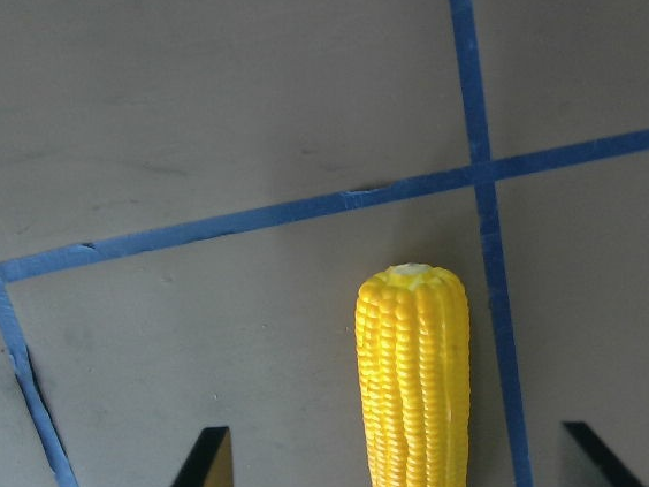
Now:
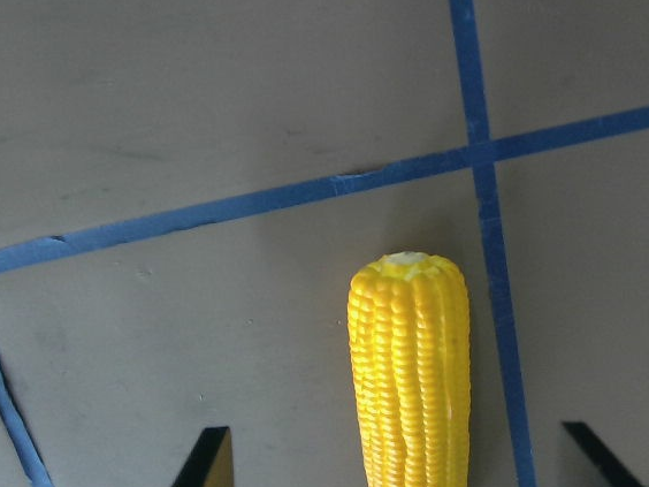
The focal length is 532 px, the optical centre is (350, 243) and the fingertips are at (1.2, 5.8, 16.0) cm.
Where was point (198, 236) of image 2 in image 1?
[217, 246]
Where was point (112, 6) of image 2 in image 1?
[144, 33]
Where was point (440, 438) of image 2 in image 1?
[440, 438]
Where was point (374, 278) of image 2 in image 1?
[380, 287]
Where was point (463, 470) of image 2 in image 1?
[462, 470]
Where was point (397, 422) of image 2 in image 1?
[399, 422]
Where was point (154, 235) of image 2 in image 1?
[177, 244]
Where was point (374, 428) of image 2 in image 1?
[378, 428]
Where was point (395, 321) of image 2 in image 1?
[399, 328]
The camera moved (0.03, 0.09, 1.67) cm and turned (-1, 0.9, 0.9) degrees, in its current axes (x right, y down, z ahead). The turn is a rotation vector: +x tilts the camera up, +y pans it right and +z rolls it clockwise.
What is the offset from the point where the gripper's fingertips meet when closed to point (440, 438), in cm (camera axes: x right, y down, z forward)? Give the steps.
In image 1: (440, 438)
Lens distortion: small
Without the rotation = (440, 438) rotated by (1, -0.9, -0.9) degrees = (434, 426)
Parallax in y = 426 - 438 = -12 px
Pixels from centre = 426 - 243 = 183 px
Depth = (focal length · move down - pixels from centre · move ahead) / parallax = (532 · 0.09 - 183 · 1.67) / (-12) = (47.88 - 305.61) / (-12) = -257.73 / (-12) = 21.5 cm
Right of the camera = (x - centre x) · depth / focal length = (440 - 350) · 21.5 / 532 = 3.6 cm
Down from the camera = (y - centre y) · depth / focal length = (438 - 243) · 21.5 / 532 = 7.9 cm
From the fingertips = (right, down, depth) - fingertips = (3.6, 7.9, 21.5) - (1.2, 5.8, 16.0) = (2.4, 2.1, 5.5) cm
Between the fingers? no
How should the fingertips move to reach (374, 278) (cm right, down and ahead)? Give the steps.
In image 1: (380, 287)
Lens distortion: small
Without the rotation = (380, 287) rotated by (1, -0.9, -0.9) degrees = (372, 277)
Parallax in x = 372 - 374 = -2 px, too small to triangulate
Estimated depth ≈ 21.3 cm
Right of the camera = (x - centre x) · depth / focal length = (374 - 350) · 21.3 / 532 = 1.0 cm
Down from the camera = (y - centre y) · depth / focal length = (278 - 243) · 21.3 / 532 = 1.4 cm
From the fingertips = (right, down, depth) - fingertips = (1.0, 1.4, 21.3) - (1.2, 5.8, 16.0) = (-0.2, -4.4, 5.3) cm
Between the fingers? no
